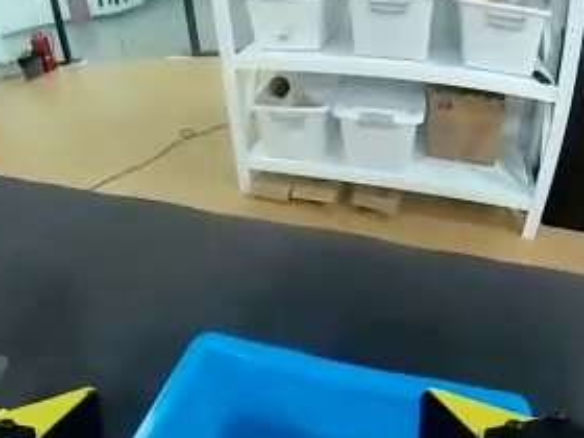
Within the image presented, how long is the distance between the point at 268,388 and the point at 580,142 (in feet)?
4.69

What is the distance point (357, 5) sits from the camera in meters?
1.20

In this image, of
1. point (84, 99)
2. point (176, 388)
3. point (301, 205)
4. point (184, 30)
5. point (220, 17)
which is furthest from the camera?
point (184, 30)

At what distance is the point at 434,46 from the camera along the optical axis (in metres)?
1.34

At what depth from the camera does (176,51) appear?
10.925 ft

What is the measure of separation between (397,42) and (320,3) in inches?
10.59

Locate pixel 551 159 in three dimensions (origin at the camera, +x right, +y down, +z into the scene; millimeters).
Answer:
(832, -200, 1232)

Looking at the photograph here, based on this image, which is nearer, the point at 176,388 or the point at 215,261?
the point at 176,388

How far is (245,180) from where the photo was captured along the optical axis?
169.6 cm

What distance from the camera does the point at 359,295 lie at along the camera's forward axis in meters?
0.33

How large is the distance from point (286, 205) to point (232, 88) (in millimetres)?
467

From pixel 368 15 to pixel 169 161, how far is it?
3.712 feet

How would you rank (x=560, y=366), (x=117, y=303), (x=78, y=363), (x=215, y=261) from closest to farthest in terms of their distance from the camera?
(x=560, y=366) < (x=78, y=363) < (x=117, y=303) < (x=215, y=261)

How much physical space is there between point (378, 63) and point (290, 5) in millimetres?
339

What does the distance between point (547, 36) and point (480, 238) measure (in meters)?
0.73

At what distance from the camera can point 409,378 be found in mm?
187

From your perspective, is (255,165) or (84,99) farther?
(84,99)

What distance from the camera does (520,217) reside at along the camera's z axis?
1459 mm

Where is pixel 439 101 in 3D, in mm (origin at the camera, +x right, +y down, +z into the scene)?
(489, -396, 1380)

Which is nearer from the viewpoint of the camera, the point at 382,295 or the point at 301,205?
the point at 382,295

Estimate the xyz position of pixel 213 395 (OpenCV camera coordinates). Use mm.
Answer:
(-42, 94, 221)

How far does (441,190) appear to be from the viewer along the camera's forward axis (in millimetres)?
1425

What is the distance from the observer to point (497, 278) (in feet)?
1.07
